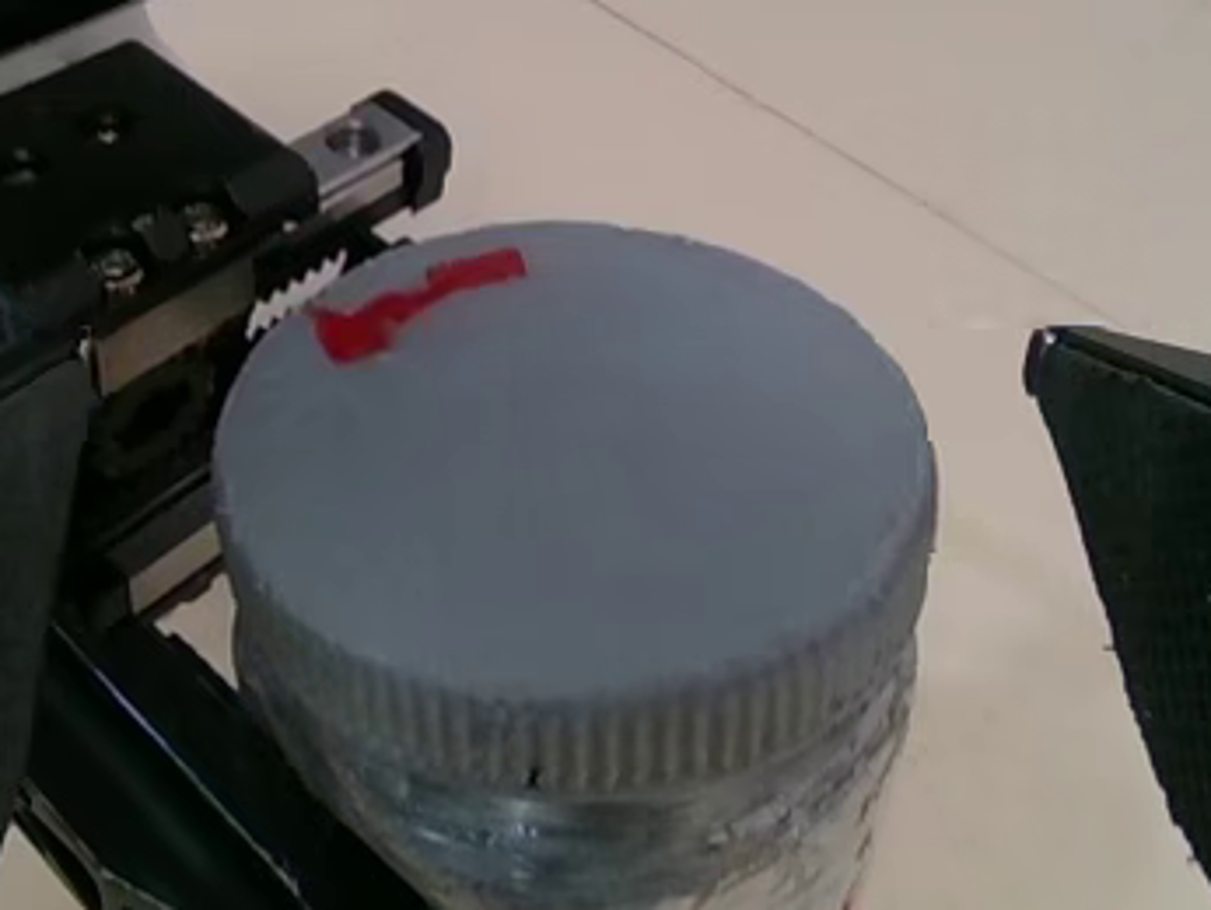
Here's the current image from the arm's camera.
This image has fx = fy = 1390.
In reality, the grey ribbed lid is 4.6 centimetres wide.
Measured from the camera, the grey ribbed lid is 8.9 centimetres away.
